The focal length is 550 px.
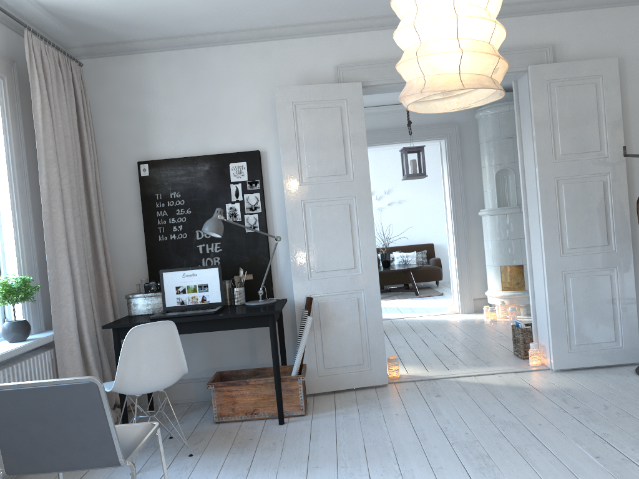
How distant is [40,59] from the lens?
3.51 meters

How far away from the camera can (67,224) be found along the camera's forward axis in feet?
11.9

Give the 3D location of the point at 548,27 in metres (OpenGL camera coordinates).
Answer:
(1.76, 1.71, -4.25)

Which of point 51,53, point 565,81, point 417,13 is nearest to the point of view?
point 417,13

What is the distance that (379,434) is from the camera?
3302mm

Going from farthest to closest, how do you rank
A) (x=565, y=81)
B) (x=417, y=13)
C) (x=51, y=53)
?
(x=565, y=81), (x=51, y=53), (x=417, y=13)

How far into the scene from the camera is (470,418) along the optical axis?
3.43 m

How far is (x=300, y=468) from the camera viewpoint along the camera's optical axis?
2917 mm

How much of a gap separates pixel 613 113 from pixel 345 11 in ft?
7.08

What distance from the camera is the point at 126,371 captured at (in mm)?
3044

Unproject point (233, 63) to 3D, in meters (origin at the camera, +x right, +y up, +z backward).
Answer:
(-0.67, 1.45, -4.30)

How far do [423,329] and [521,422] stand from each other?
3174mm

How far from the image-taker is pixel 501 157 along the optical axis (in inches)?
266

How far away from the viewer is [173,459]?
3.20 meters

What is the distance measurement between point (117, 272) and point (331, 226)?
1.73 metres

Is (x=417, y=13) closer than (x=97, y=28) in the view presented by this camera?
Yes

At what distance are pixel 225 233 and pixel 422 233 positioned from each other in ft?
24.8

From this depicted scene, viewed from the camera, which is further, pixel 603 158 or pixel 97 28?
pixel 603 158

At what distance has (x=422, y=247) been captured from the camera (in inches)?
435

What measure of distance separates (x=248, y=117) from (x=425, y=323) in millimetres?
3709

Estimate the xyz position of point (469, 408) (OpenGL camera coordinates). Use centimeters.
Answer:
(98, -104, -362)

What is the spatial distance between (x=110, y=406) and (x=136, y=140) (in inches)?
79.2

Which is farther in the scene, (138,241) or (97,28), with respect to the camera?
(138,241)
